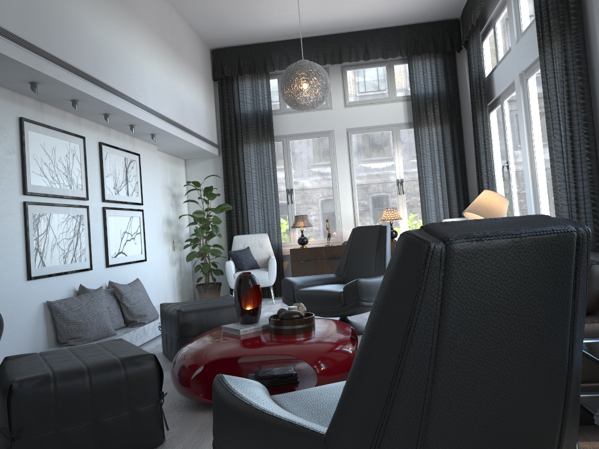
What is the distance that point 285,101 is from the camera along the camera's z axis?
17.1 ft

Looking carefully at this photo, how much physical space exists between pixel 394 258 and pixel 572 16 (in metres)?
3.19

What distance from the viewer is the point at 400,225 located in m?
6.55

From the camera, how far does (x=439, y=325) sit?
85cm

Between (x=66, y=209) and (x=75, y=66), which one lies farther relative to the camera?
(x=66, y=209)

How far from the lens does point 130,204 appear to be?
4984 millimetres

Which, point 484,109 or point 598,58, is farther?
point 484,109

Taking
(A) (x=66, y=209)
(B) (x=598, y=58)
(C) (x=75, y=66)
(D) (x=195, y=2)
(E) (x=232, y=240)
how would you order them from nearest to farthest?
(B) (x=598, y=58), (C) (x=75, y=66), (A) (x=66, y=209), (D) (x=195, y=2), (E) (x=232, y=240)

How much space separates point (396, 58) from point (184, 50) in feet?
8.78

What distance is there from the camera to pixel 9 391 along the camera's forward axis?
1.83 m

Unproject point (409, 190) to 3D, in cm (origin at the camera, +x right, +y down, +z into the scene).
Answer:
(140, -17, 658)

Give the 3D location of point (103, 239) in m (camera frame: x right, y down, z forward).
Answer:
(-1.68, 0.31, 4.44)

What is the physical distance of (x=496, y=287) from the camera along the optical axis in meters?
0.86

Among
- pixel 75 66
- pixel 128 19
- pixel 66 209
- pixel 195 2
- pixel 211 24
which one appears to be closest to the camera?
pixel 75 66

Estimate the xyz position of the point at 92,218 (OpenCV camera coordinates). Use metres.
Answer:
(-1.71, 0.13, 4.29)

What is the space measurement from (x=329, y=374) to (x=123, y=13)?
345cm

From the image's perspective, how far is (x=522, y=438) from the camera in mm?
956

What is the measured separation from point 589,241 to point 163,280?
5.18 meters

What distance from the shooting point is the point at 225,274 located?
6.82 metres

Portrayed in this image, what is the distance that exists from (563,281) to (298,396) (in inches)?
31.8

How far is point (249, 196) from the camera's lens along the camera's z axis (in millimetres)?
6702

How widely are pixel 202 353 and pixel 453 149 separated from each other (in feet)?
15.6

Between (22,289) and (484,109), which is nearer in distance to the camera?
(22,289)
